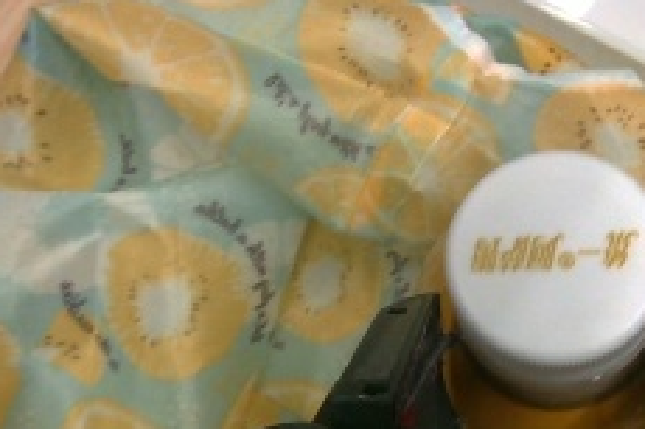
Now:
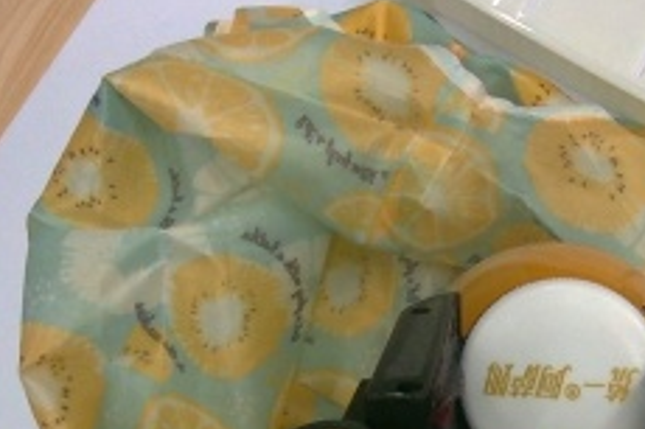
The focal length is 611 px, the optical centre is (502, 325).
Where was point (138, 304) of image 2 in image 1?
[65, 283]
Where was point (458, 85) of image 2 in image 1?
[460, 47]
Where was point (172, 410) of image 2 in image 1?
[102, 419]
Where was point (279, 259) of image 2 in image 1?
[240, 241]
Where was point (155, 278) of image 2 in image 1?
[88, 254]
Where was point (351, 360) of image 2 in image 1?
[325, 370]
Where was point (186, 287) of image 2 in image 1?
[125, 266]
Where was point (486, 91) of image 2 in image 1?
[493, 55]
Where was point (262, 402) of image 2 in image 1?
[210, 412]
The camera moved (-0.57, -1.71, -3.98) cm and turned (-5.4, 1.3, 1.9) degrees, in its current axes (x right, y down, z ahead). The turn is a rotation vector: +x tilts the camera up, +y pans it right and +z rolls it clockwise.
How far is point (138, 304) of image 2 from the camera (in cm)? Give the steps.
Match in image 1: (65, 283)
Lens distortion: small
With the camera's turn undone = (65, 283) rotated by (5.4, -1.3, -1.9) degrees = (37, 239)
Disparity in x = 37 - 138 = -101 px
Pixels from centre = 37 - 502 = -465 px
Depth = (focal length * move right - pixels from centre * move ahead) / disparity = (611 * (-0.57) - (-465) * (-3.98)) / (-101) = (-348.27 - 1850.7) / (-101) = -2198.97 / (-101) = 21.8 cm
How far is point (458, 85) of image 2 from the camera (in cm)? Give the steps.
Match in image 1: (460, 47)
Lens distortion: small
With the camera's turn undone = (460, 47) rotated by (5.4, -1.3, -1.9) degrees = (433, -25)
Disparity in y = -25 - 85 = -110 px
Pixels from centre = -25 - 325 = -350 px
Depth = (focal length * move down - pixels from centre * move ahead) / disparity = (611 * (-1.71) - (-350) * (-3.98)) / (-110) = (-1044.81 - 1393) / (-110) = -2437.81 / (-110) = 22.2 cm
